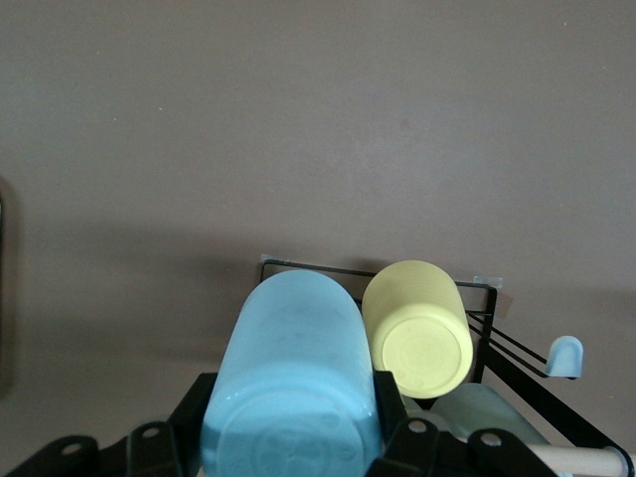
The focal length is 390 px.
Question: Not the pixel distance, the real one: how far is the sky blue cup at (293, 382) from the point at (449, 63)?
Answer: about 341mm

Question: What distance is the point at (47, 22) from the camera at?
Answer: about 321mm

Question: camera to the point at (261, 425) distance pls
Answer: about 114mm

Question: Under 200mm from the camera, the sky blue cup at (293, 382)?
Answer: yes

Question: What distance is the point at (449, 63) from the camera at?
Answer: about 354mm

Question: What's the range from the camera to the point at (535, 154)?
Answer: about 373mm

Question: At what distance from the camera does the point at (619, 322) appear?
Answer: about 407mm

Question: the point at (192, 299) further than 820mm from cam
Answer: no

